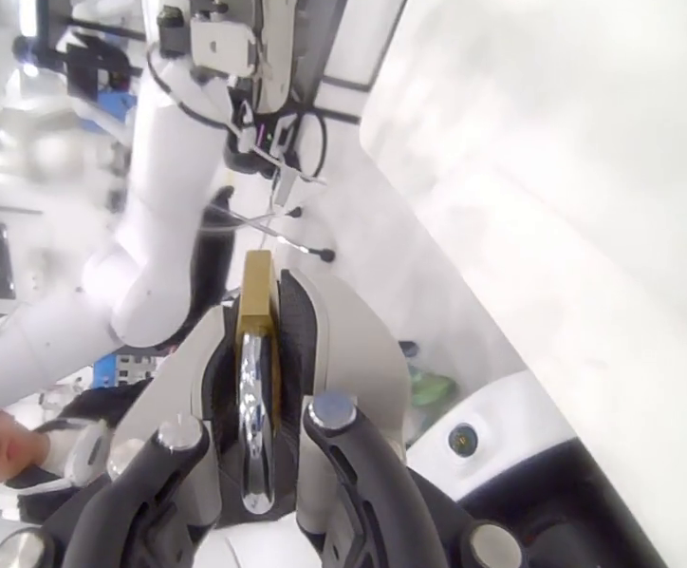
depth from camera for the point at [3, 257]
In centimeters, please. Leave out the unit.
386.9
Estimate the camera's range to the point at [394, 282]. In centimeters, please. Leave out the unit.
160.6
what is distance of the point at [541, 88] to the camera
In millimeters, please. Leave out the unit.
326
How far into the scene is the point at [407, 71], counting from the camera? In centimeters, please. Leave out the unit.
47.7
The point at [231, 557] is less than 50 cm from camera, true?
Yes
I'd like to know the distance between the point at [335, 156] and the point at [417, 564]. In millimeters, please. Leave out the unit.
2207
